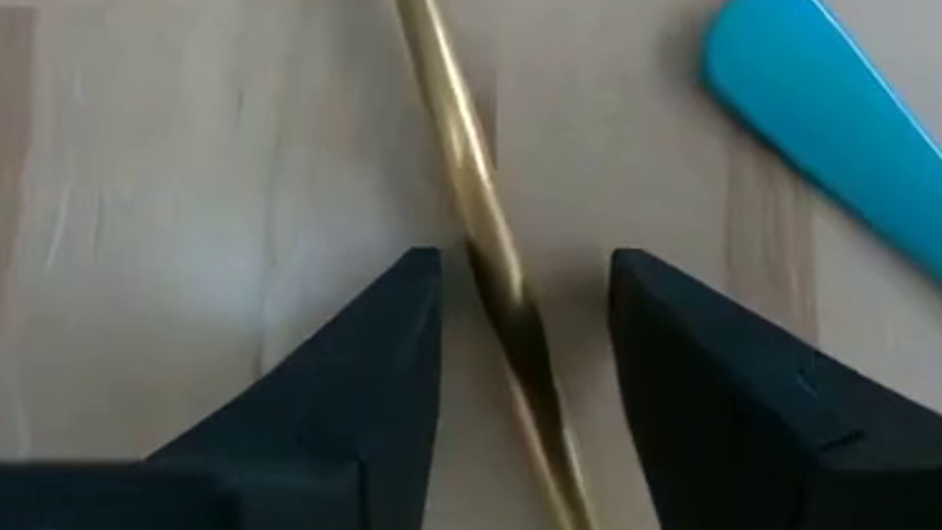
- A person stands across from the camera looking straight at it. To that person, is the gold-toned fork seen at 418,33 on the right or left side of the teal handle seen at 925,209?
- Right.
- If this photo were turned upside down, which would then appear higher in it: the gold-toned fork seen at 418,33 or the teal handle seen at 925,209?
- The teal handle.
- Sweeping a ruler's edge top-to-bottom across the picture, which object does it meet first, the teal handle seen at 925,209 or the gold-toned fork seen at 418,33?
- The gold-toned fork.
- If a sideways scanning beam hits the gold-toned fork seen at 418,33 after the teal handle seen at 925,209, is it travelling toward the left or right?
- Left.
